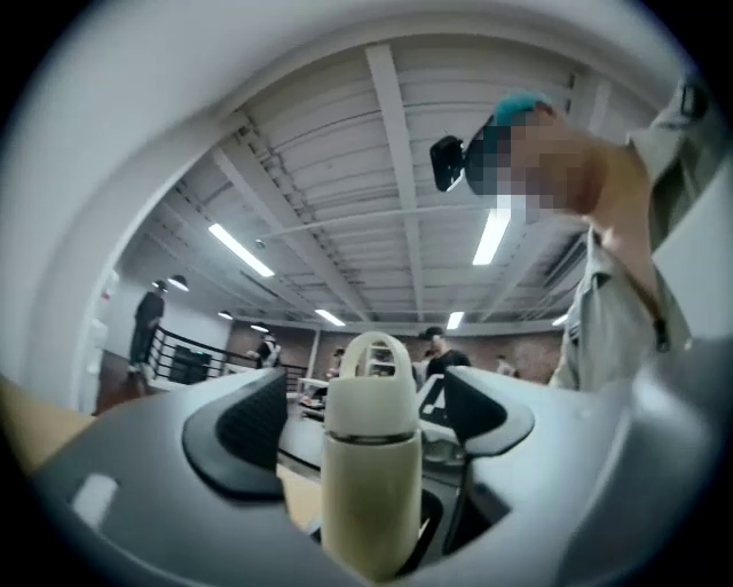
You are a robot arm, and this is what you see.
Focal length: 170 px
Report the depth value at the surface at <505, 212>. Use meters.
~1.063 meters
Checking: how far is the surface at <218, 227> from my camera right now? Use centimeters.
~163.2 centimeters
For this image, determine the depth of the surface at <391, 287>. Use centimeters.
~357.9 centimeters
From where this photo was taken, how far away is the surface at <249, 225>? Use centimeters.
~237.0 centimeters
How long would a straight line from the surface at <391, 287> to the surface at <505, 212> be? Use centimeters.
~264.8 centimeters
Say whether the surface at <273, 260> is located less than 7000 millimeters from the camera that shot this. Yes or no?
yes
